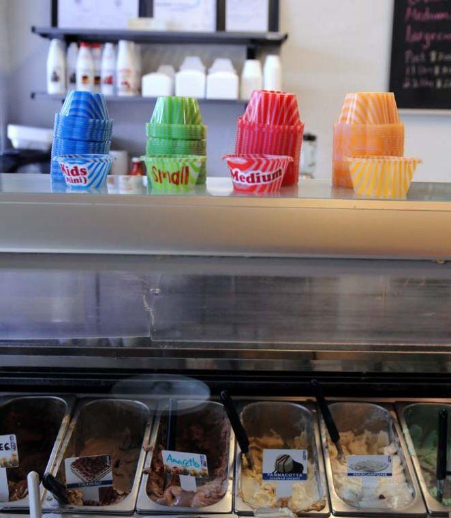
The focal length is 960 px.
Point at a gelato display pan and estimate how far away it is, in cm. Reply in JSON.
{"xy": [196, 441], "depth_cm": 169.1}
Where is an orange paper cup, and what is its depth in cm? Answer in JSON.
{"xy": [369, 108], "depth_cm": 156.4}
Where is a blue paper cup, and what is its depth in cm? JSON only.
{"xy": [85, 170], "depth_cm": 147.3}
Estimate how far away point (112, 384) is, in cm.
168.5
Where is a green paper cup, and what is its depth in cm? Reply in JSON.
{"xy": [173, 173], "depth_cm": 148.1}
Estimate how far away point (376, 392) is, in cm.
167.9
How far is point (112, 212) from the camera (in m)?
1.38
